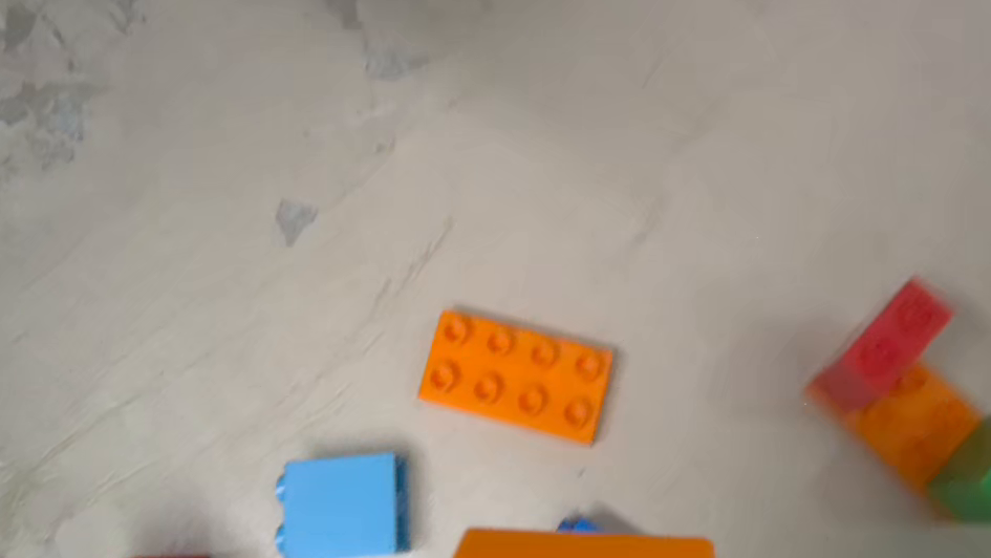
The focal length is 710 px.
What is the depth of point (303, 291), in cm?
27.2
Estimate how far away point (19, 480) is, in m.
0.26
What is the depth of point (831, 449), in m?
0.25
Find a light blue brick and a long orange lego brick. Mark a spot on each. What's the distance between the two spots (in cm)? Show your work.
Light blue brick: pixel (340, 497), depth ≈ 24.0 cm
Long orange lego brick: pixel (515, 374), depth ≈ 25.0 cm
Gap in the image plane ≈ 7.0 cm
Depth gap = 25.0 − 24.0 = 1.0 cm
Straight-line distance = √(gap in the image plane² + depth gap²) = √(7.0² + 1.0²) = 7.1 cm
